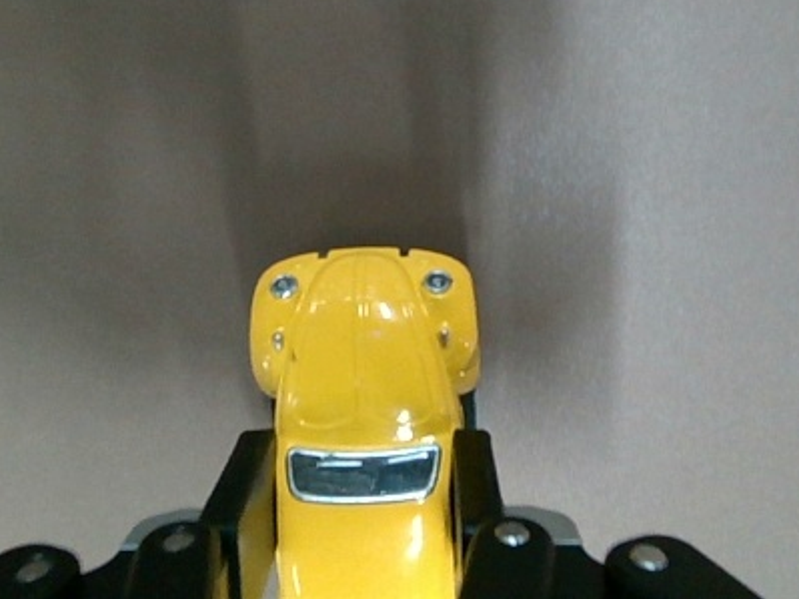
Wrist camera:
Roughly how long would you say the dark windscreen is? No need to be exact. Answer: I'd guess 1 in.
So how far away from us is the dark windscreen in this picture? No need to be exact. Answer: 5 in or so.
